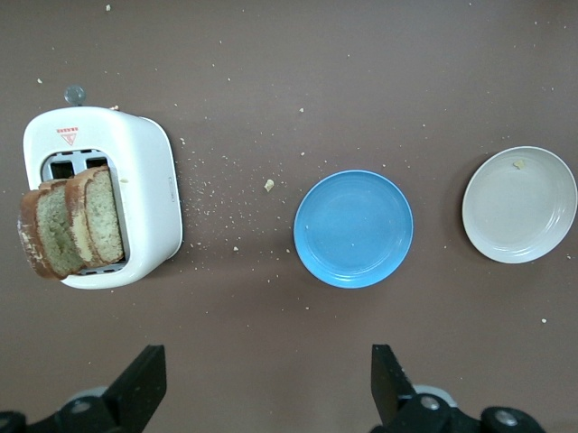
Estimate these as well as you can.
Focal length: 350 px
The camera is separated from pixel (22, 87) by 541 mm.
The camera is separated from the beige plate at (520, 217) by 598 mm.
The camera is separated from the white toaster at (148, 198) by 439 mm.
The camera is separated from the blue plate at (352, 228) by 593 mm.
